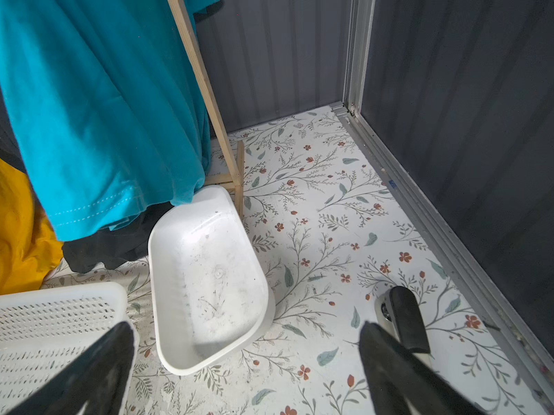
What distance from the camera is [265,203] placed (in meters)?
0.480

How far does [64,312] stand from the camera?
32.3cm

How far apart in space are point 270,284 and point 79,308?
0.955ft

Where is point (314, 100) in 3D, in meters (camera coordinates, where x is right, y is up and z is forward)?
(0.101, 0.284, 0.674)

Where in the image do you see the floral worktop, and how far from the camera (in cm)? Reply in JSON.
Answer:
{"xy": [322, 215], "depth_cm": 44.4}

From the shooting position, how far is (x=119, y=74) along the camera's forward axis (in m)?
0.182

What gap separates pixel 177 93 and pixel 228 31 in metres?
0.339

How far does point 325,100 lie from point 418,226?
0.419 meters

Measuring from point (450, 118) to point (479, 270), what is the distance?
21.6 cm

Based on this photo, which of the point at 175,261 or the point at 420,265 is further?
the point at 175,261

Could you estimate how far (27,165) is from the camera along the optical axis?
117mm

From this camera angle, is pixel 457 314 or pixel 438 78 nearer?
pixel 457 314

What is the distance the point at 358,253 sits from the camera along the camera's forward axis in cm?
39.3

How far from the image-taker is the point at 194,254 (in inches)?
16.53

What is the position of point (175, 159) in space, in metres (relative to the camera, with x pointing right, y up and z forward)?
(-0.129, 0.056, 0.278)

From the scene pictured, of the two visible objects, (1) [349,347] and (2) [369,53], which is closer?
(1) [349,347]

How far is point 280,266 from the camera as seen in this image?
15.51 inches

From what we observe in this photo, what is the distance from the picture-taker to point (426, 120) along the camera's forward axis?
440mm
